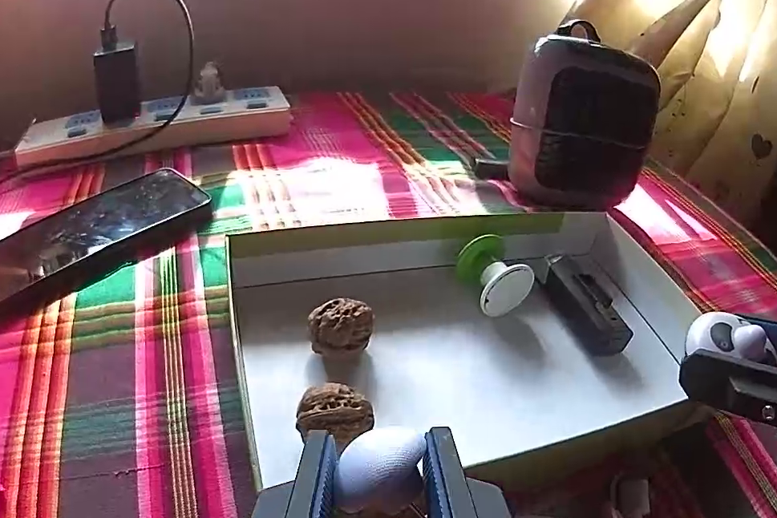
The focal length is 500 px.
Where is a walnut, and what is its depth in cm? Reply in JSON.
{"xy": [342, 321], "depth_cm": 21.1}
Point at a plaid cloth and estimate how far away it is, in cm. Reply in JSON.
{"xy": [48, 445], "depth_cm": 17.6}
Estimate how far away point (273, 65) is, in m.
0.514
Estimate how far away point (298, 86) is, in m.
0.539
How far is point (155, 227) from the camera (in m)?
0.279
